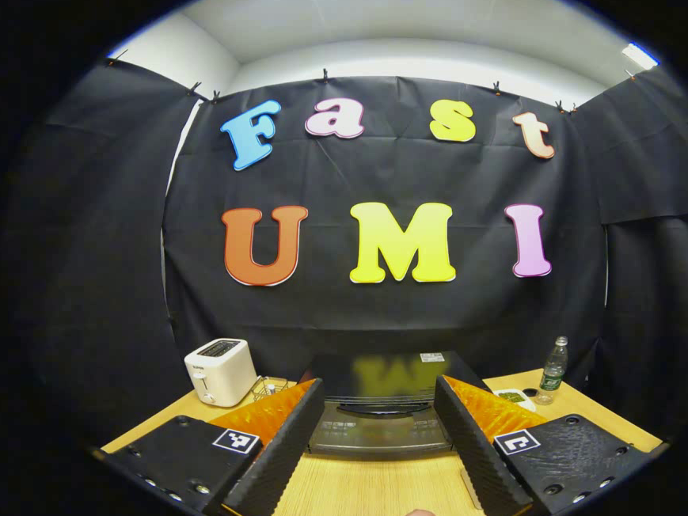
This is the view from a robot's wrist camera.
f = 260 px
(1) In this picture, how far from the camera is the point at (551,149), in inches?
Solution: 29 inches
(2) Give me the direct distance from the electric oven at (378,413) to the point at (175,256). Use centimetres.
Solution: 91 centimetres
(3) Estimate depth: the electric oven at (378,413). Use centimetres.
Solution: 29 centimetres
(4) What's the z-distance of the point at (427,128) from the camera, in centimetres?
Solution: 82 centimetres
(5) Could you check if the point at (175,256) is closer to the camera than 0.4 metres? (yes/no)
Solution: no
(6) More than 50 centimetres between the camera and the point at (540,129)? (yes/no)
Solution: yes
